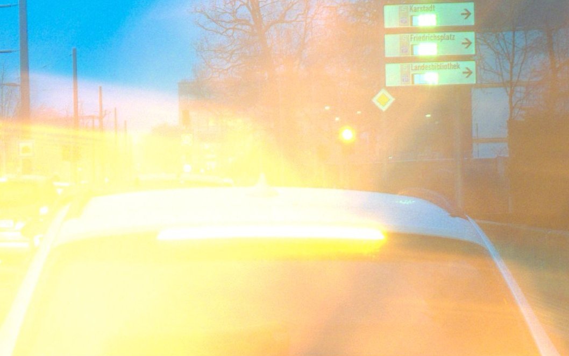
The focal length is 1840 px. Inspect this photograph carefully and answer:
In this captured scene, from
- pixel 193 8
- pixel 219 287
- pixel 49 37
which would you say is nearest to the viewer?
pixel 219 287

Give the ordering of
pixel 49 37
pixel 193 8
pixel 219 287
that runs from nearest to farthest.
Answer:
1. pixel 219 287
2. pixel 193 8
3. pixel 49 37

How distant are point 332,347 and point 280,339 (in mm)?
124

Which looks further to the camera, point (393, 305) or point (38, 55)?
point (38, 55)

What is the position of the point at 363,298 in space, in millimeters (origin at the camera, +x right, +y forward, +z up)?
(181, 4252, -274)

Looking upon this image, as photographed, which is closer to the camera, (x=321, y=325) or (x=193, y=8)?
(x=321, y=325)

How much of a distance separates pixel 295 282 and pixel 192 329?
10.4 inches

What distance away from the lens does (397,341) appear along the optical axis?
431 centimetres

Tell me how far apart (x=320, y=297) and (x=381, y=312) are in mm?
145

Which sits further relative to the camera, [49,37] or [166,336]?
[49,37]

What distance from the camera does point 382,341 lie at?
4.31m

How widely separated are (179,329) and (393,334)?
0.50m

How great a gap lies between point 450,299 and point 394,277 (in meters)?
0.14

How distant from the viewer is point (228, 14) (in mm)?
35985

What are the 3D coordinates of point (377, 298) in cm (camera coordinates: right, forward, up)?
(21, 425, -27)

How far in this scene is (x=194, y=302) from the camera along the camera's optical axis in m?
4.30

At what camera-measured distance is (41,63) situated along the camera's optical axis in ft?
200

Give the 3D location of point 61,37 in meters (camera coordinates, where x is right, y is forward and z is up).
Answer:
(-7.41, 61.03, 4.61)

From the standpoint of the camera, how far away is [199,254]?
14.4 ft

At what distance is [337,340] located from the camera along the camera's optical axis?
4.27m

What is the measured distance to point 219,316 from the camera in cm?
427

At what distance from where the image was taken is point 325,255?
4326 millimetres

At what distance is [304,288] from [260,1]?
32001mm
